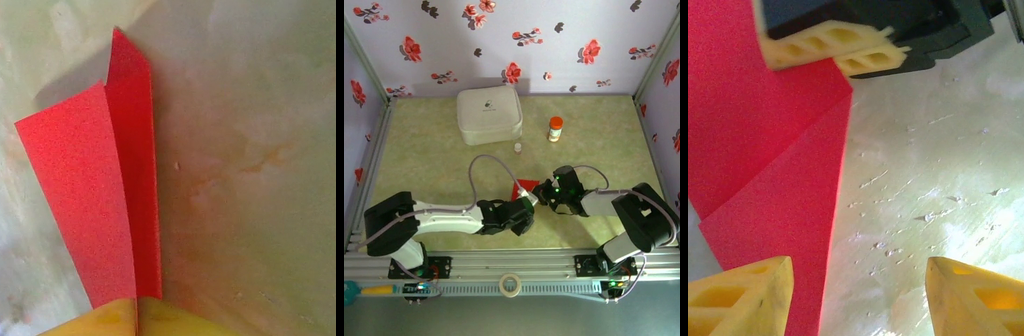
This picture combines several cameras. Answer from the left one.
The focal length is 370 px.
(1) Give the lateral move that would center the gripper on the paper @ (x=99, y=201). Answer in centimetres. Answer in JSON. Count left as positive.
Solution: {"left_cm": 1.2}
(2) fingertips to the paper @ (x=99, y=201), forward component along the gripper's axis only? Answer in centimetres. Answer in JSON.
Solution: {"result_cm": 4.2}
